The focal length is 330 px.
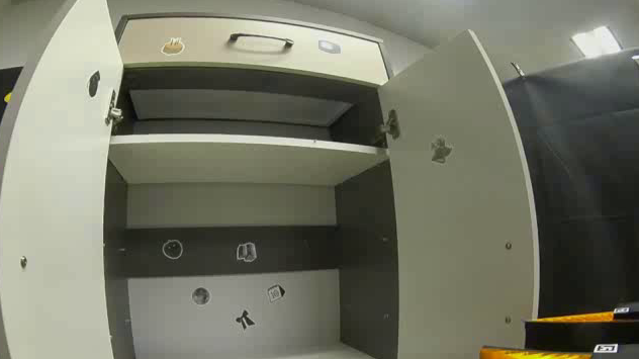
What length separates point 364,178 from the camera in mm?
703

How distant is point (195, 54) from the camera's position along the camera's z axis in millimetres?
510

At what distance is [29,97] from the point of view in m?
0.151

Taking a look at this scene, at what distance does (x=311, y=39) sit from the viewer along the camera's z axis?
2.010 ft

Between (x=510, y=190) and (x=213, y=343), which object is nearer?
(x=510, y=190)

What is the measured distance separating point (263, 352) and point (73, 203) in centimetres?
56.0

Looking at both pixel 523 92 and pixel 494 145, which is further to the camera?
pixel 523 92

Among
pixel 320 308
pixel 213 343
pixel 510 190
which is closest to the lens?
pixel 510 190

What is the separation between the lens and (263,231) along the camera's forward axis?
28.05 inches

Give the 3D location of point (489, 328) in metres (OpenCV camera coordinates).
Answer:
(0.221, 0.190, 0.322)

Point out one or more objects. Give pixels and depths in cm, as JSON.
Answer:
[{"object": "shoe cabinet", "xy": [248, 187], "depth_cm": 73.7}]

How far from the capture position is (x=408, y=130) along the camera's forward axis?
1.807 feet

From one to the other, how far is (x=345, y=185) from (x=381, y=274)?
27.0 cm

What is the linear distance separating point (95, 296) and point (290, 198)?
52.8 cm

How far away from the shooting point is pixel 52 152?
0.200 meters

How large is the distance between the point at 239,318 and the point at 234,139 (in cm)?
42.9

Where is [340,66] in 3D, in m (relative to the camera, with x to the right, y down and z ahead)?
(0.046, -0.258, 0.610)

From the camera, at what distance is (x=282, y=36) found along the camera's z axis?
588mm
